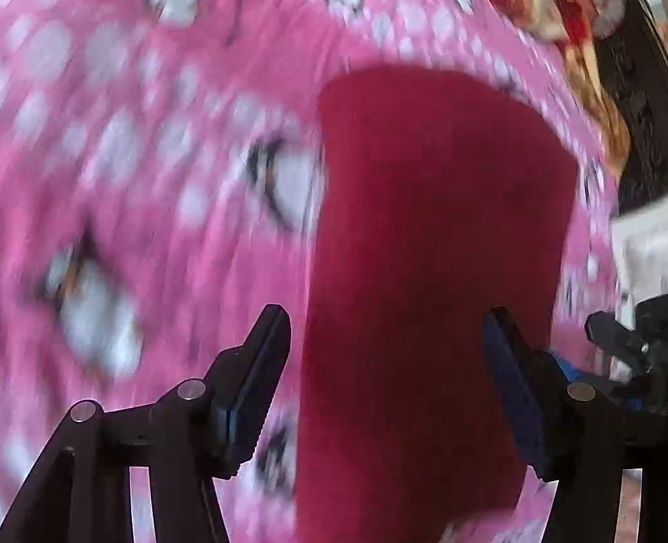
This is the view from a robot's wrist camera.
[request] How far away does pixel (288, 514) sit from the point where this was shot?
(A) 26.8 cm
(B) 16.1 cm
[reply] B
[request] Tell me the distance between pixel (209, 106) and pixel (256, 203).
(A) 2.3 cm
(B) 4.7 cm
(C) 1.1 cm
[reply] B
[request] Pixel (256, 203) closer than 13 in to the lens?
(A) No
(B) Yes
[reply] B
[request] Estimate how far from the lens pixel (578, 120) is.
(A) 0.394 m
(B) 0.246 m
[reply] A
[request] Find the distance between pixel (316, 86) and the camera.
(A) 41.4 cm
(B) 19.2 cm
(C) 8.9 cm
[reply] B
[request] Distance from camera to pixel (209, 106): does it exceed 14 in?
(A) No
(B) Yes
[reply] A
